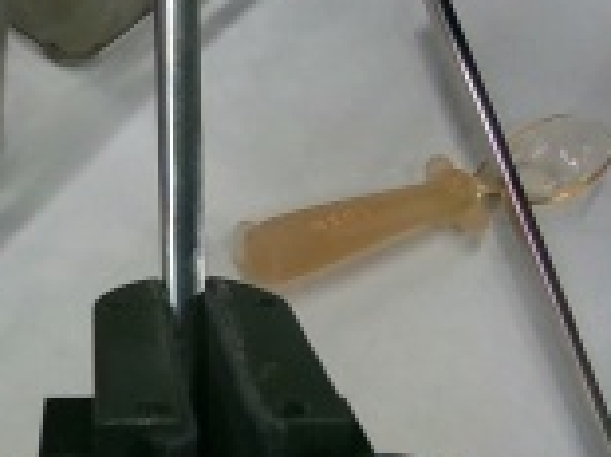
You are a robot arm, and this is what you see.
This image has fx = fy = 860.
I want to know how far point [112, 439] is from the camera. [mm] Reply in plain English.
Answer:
Point [112, 439] sits 74mm from the camera.
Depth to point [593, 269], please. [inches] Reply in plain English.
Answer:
The distance from the camera to point [593, 269] is 11.3in.
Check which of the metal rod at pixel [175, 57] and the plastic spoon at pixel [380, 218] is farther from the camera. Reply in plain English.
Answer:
Of the metal rod at pixel [175, 57] and the plastic spoon at pixel [380, 218], the camera is farther from the plastic spoon.
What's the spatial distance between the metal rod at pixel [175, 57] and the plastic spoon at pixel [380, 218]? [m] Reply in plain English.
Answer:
The estimated distance from the plastic spoon at pixel [380, 218] to the metal rod at pixel [175, 57] is 0.171m.
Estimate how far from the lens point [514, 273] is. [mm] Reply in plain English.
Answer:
The z-distance from the camera to point [514, 273] is 277mm.
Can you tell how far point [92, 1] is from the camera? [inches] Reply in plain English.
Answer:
Along the camera's viewing axis, point [92, 1] is 10.0in out.
